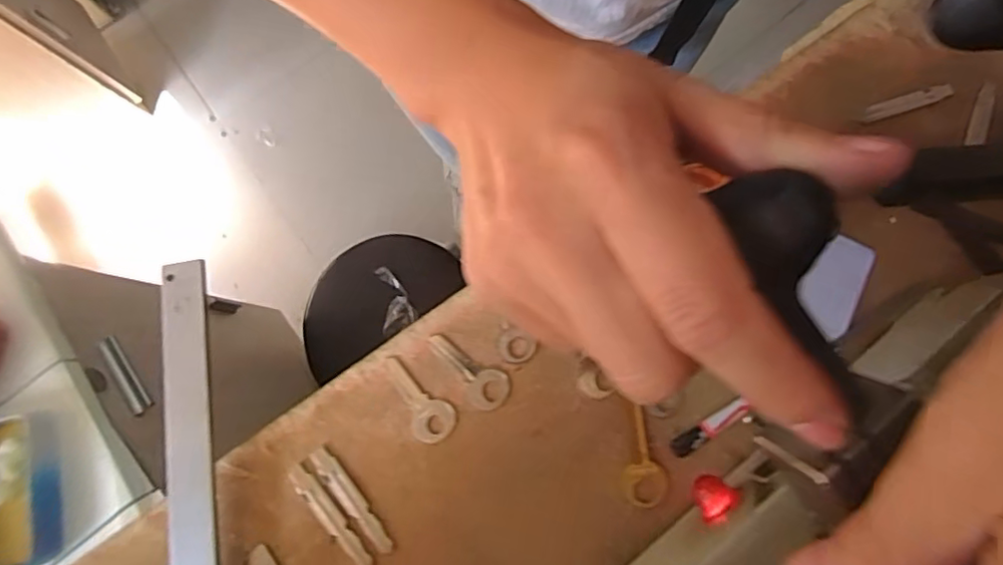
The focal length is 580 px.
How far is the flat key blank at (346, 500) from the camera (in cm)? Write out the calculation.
Opposite edges: (315, 449), (390, 552)
Physical size ≈ 5.4 cm
Apparent size = √((390 - 315)² + (552 - 449)²) = 127 px
Depth = focal length · physical size / apparent size = 580 · 5.4 / 127 = 24.7 cm
